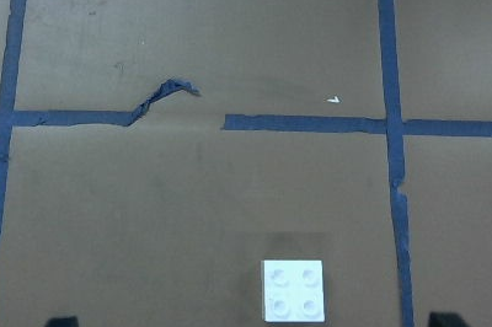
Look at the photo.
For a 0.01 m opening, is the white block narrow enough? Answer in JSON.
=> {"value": false}
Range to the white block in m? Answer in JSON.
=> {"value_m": 0.309}
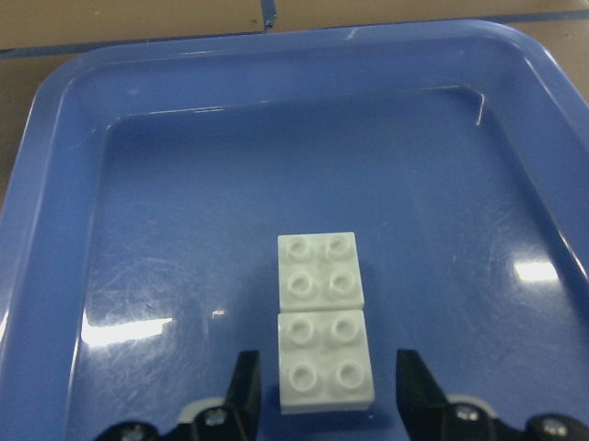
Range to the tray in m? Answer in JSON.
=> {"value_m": 0.235}
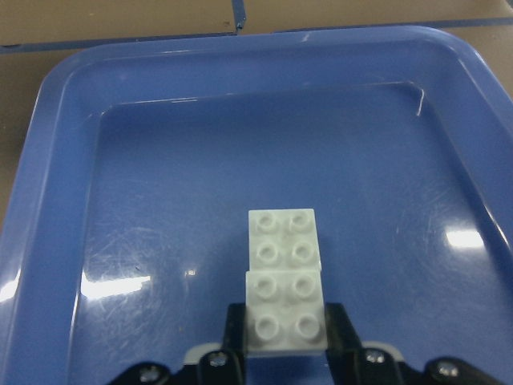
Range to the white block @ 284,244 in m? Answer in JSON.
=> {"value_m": 0.172}
